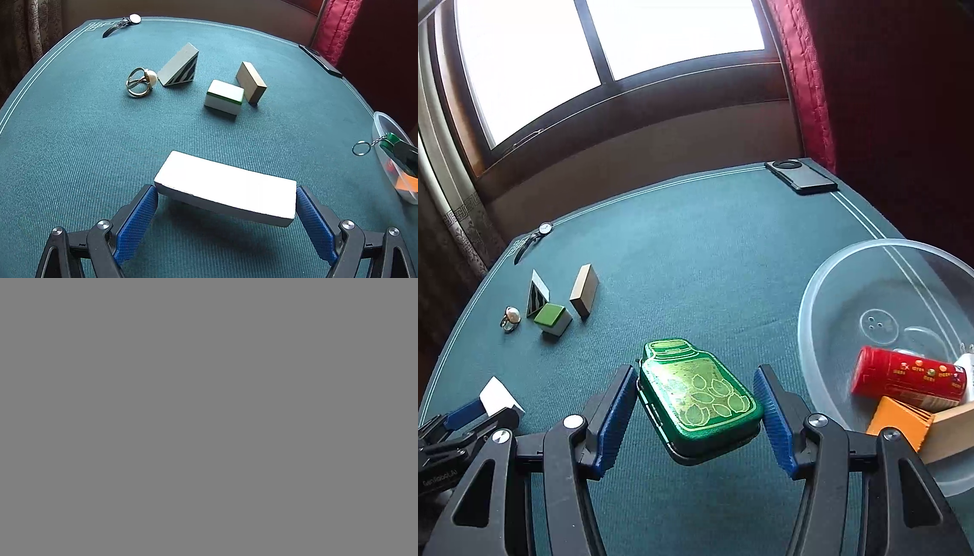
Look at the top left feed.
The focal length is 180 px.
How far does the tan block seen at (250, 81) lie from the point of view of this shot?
221 mm.

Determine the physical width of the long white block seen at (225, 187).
32 mm.

